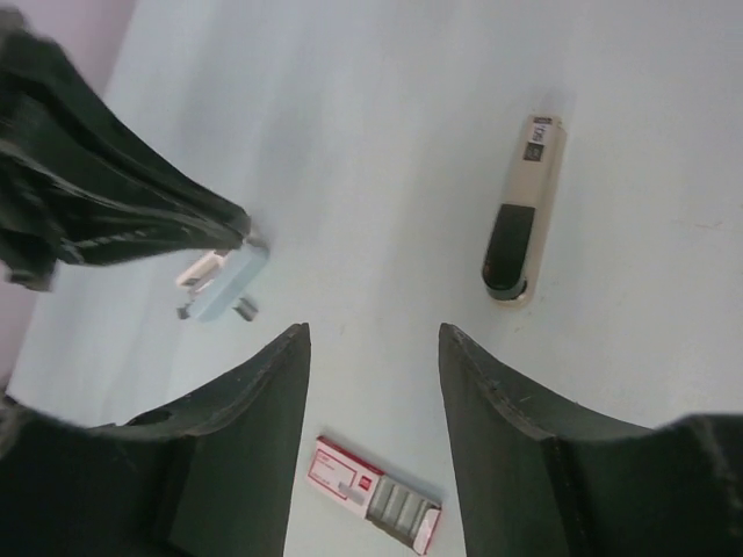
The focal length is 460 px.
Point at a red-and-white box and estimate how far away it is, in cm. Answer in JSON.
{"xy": [344, 476], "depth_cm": 38.7}
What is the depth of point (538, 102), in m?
0.371
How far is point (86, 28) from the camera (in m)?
0.606
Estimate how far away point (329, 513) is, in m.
0.399
